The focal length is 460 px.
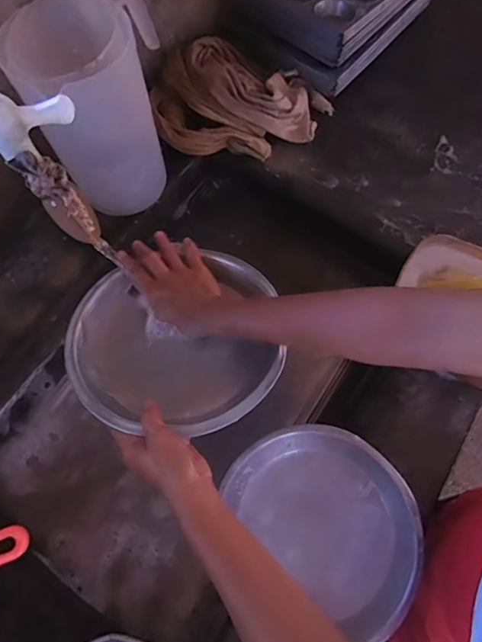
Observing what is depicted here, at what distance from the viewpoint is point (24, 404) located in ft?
2.29

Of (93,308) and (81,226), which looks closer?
(81,226)

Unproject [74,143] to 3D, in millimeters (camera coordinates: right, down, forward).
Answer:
(-204, -221, 568)

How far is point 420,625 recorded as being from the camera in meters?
0.53

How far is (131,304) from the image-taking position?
53.9 centimetres

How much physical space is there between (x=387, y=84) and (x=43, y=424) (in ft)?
2.65

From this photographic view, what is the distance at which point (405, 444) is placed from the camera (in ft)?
1.96

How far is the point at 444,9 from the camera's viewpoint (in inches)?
34.08

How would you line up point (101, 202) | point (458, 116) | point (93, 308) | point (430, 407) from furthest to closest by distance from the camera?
point (458, 116) → point (101, 202) → point (430, 407) → point (93, 308)

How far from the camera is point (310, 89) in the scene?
780 mm

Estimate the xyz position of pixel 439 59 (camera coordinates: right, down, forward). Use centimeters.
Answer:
(37.4, -49.4, 84.6)

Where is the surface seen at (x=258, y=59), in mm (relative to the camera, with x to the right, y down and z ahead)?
(33, -466, 804)

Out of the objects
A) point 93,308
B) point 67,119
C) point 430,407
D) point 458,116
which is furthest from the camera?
point 458,116

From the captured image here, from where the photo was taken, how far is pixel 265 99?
0.73m

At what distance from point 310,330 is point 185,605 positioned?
41.3 centimetres

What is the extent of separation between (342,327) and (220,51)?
0.58m

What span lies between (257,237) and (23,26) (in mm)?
483

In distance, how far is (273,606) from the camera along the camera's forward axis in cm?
37.1

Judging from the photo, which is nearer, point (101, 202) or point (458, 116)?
point (101, 202)

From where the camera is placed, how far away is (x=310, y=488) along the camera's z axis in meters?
0.58

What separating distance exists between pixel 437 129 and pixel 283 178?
11.30 inches

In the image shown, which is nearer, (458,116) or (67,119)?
(67,119)

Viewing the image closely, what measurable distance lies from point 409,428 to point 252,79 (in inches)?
23.56
